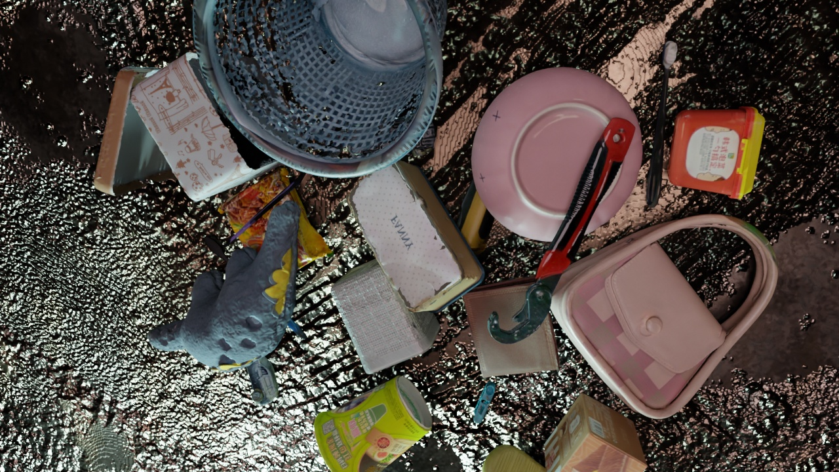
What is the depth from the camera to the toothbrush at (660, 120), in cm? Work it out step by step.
Opposite edges: (671, 41), (651, 208)
True span parallel to the image plane ≈ 18.4 cm
Span in the image = √((671 − 651)² + (208 − 41)²) = 168 px
Focal length ≈ 600 px
Depth = focal length × true span / span in the image = 600 × 18.4 / 168 = 65.7 cm
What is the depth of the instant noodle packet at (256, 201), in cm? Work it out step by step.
Opposite edges: (254, 183), (299, 267)
True span parallel to the image plane ≈ 12.0 cm
Span in the image = √((299 − 254)² + (267 − 183)²) = 95 px
Depth = focal length × true span / span in the image = 600 × 12.0 / 95 = 75.8 cm
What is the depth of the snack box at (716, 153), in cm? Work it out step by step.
Opposite edges: (670, 152), (759, 152)
True span parallel to the image plane ≈ 9.3 cm
Span in the image = 759 − 670 = 89 px
Depth = focal length × true span / span in the image = 600 × 9.3 / 89 = 62.7 cm
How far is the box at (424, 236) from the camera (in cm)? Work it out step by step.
Opposite edges: (372, 173), (453, 302)
True span parallel to the image plane ≈ 17.2 cm
Span in the image = √((453 − 372)² + (302 − 173)²) = 152 px
Depth = focal length × true span / span in the image = 600 × 17.2 / 152 = 67.9 cm
